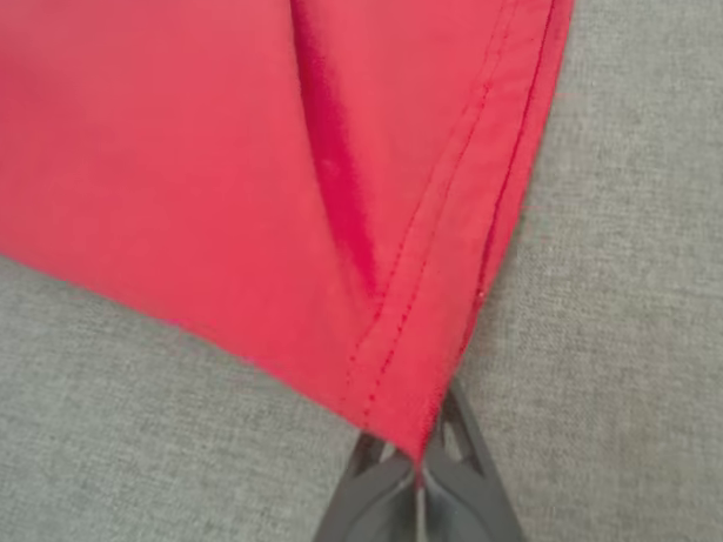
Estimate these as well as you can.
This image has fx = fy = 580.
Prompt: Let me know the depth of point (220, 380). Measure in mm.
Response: Maybe 149 millimetres.

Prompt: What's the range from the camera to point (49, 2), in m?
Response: Roughly 0.25 metres from the viewpoint.

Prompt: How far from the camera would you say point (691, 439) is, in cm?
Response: Maybe 11 centimetres.

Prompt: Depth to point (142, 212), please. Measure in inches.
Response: It's 7 inches away.

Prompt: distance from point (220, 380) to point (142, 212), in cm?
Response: That's roughly 6 centimetres.

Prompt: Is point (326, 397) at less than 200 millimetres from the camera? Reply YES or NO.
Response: YES

